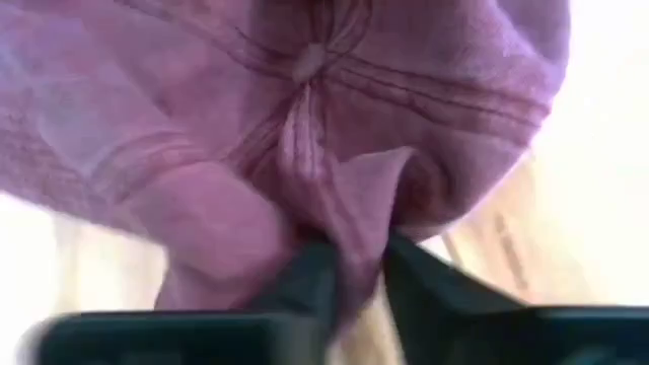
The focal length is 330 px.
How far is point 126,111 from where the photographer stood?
0.349 ft

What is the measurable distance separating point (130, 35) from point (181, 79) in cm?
2.6

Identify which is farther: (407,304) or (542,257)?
(542,257)

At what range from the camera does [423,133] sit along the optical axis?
0.340ft

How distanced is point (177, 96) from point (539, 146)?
13.1cm

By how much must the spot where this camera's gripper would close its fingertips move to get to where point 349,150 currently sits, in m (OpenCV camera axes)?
(-0.004, -0.030, 0.000)

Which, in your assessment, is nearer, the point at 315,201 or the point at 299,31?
the point at 315,201

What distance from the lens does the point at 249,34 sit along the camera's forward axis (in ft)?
0.407

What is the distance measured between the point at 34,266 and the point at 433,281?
145 mm

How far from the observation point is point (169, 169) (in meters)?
0.097

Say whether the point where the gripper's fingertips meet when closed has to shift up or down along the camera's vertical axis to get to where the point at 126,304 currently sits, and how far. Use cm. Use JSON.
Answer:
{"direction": "down", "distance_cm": 2.4}

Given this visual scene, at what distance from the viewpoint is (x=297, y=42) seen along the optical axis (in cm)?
12.2

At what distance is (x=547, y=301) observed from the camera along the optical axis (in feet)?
0.327

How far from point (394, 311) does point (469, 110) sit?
62 mm

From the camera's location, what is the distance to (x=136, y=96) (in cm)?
11.1

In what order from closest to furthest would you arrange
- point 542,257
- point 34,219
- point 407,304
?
point 407,304
point 542,257
point 34,219

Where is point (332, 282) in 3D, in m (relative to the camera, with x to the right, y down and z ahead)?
(0.000, 0.026, 0.085)

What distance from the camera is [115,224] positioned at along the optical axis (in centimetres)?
10.4

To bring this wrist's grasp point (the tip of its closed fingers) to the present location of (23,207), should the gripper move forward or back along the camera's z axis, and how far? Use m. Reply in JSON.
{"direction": "forward", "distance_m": 0.022}

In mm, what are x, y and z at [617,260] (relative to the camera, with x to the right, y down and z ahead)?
(89, 24, 101)

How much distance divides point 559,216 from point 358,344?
7.7cm

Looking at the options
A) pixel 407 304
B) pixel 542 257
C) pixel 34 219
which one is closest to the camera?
pixel 407 304

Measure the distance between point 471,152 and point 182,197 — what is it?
0.086 m

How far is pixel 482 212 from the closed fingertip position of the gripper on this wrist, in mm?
41

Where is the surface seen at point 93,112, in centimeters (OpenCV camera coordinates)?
(-7.6, -2.3, 10.4)

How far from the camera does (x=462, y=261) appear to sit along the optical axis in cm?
10.6

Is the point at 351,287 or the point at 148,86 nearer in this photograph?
the point at 351,287
